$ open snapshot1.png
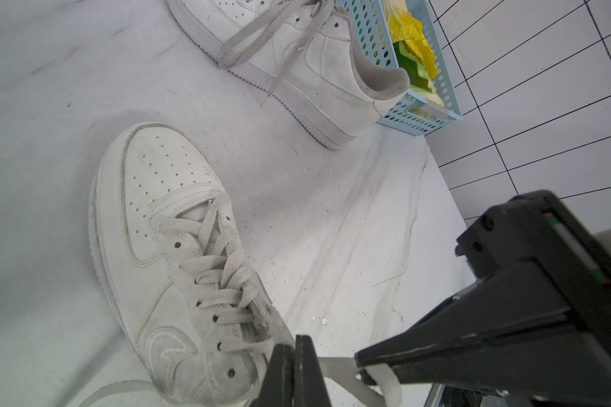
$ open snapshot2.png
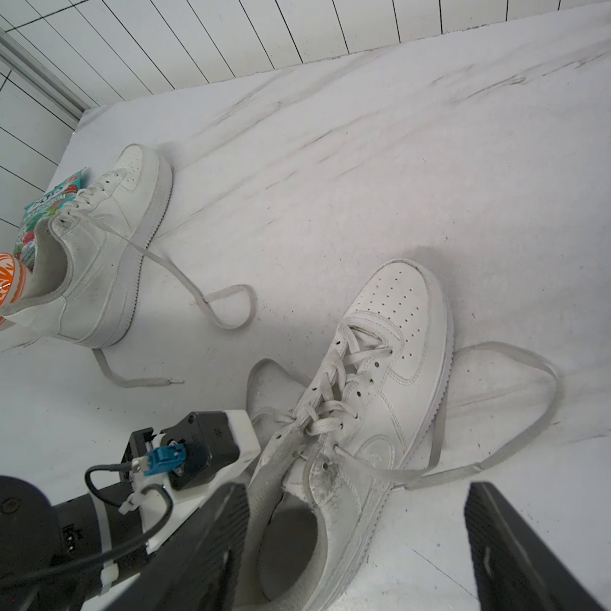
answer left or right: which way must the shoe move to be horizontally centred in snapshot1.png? right
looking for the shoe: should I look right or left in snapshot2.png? left
